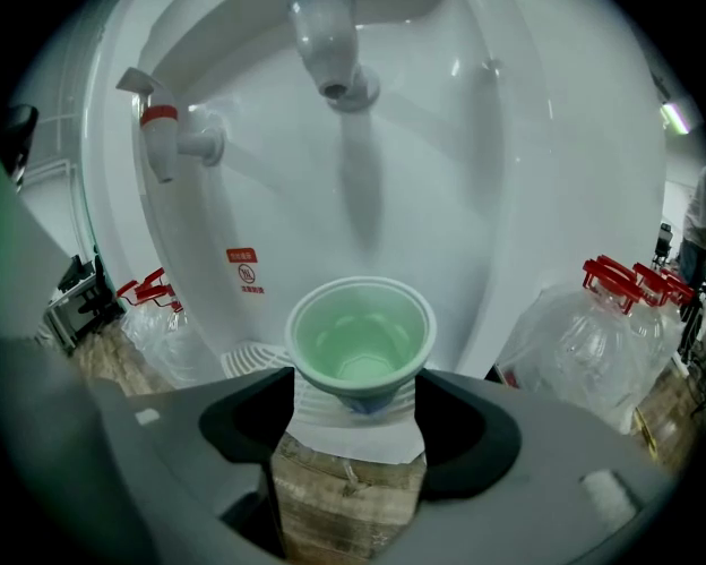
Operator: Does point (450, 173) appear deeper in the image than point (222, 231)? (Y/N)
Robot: N
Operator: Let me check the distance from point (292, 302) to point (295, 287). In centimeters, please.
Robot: ~1.7 centimetres
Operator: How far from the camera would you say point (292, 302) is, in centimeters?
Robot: ~14.3 centimetres
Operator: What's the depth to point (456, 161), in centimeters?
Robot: ~7.4 centimetres
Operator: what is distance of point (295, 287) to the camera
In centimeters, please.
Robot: ~13.6 centimetres
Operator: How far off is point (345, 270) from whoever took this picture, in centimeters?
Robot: ~12.0 centimetres
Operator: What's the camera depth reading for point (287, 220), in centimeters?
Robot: ~11.1 centimetres
